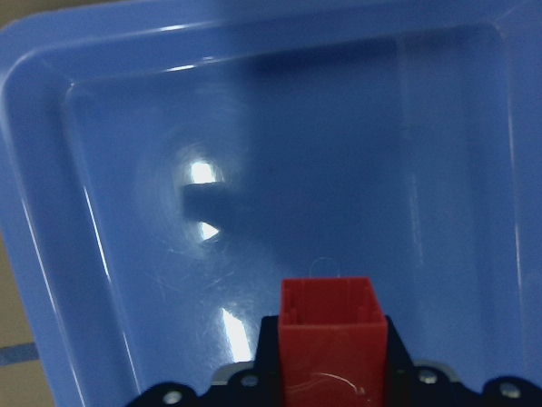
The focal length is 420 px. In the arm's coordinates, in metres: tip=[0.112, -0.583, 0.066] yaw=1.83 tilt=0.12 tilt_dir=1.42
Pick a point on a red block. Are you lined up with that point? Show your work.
Red block: at (333, 339)
Spot straight below the gripper: (302, 276)
Error right in the picture ≈ -0.003 m
Error up in the picture ≈ 0.019 m (measured in the arm's xy plane; from this camera angle, the point appears below the landing spot)
Picture right, in the arm's axes = (cos(yaw), sin(yaw)) = (cos(1.83), sin(1.83)) = (-0.256, 0.967)
Picture up, in the arm's axes = (-sin(yaw), cos(yaw)) = (-0.967, -0.256)
Move = error right · picture right + error up · picture up = -0.003 · (-0.256, 0.967) + 0.019 · (-0.967, -0.256) = (-0.018, -0.008) m
New position = tip + move = (0.112, -0.583) + (-0.018, -0.008) = (0.094, -0.591) m
Distance to move = √((-0.018)² + (-0.008)²) = 0.01970 m
Lined up (within 0.02 m)? 0.01970 < 0.02, so yes
